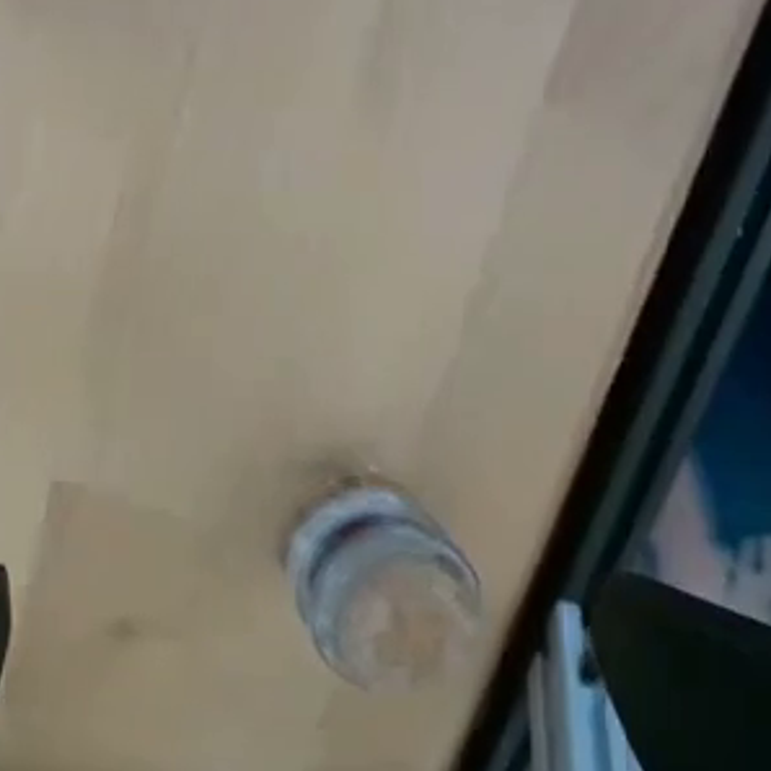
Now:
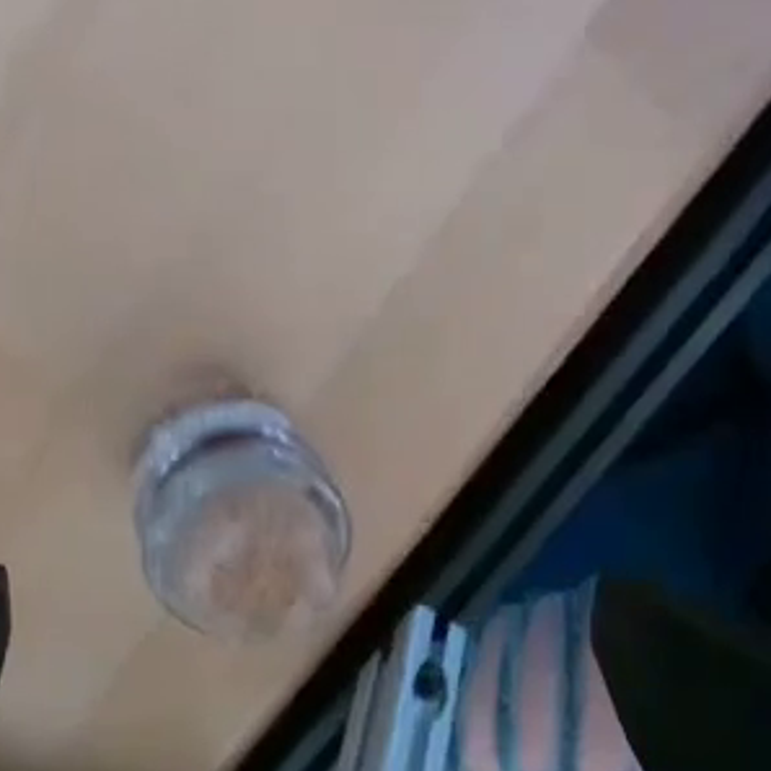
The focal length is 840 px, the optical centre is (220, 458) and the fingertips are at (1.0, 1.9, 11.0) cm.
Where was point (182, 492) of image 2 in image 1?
[330, 582]
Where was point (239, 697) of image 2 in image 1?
[428, 727]
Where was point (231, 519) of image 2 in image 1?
[375, 595]
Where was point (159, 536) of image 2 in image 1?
[321, 621]
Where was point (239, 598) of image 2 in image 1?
[400, 655]
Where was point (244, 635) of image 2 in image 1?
[412, 681]
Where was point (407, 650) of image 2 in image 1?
[562, 647]
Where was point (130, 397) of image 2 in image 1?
[264, 513]
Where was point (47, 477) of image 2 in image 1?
[218, 593]
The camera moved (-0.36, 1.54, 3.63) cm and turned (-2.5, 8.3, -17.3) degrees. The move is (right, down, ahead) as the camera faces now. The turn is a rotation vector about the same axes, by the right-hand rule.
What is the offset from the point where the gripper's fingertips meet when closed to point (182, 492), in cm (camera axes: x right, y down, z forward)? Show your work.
Match in image 1: (330, 582)
Lens distortion: small
Corrected for the turn = (330, 582) rotated by (2.5, -8.3, 17.3) degrees = (173, 553)
Disparity in y = 553 - 492 = 61 px
Pixels from centre = 553 - 458 = 95 px
Depth = (focal length * move down - pixels from centre * move ahead) / disparity = (840 * 1.54 - 95 * 3.63) / 61 = (1293.6 - 344.85) / 61 = 948.75 / 61 = 15.6 cm
Right of the camera = (x - centre x) * depth / focal length = (182 - 220) * 15.6 / 840 = -0.7 cm
Down from the camera = (y - centre y) * depth / focal length = (492 - 458) * 15.6 / 840 = 0.6 cm
From the fingertips = (right, down, depth) - fingertips = (-0.7, 0.6, 15.6) - (1.0, 1.9, 11.0) = (-1.7, -1.3, 4.6) cm
Between the fingers? no
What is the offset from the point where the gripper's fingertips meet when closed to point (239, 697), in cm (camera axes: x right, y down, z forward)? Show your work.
Match in image 1: (428, 727)
Lens distortion: small, but there's too little parallax to triangulate reliably
Depth by eye: about 23.1 cm
Right of the camera = (x - centre x) * depth / focal length = (239 - 220) * 23.1 / 840 = 0.5 cm
Down from the camera = (y - centre y) * depth / focal length = (697 - 458) * 23.1 / 840 = 6.6 cm
From the fingertips = (right, down, depth) - fingertips = (0.5, 6.6, 23.1) - (1.0, 1.9, 11.0) = (-0.5, 4.7, 12.1) cm
Between the fingers? no
